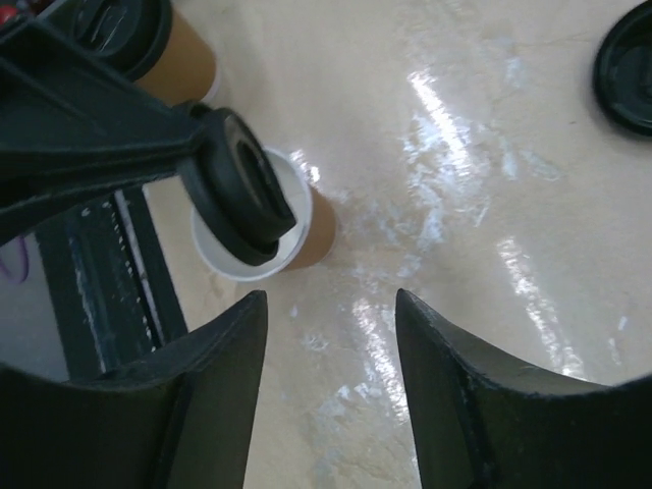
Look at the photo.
Trimming one side off the image so that the black lid at <125, 33> is cut out, which side goes, the right or left?
(1) right
(2) left
(2) left

Suppose the black lid at <125, 33> got nudged directly away from the kraft cup at <307, 245>. Would it move to the right or left in the image?
(1) left
(2) right
(1) left

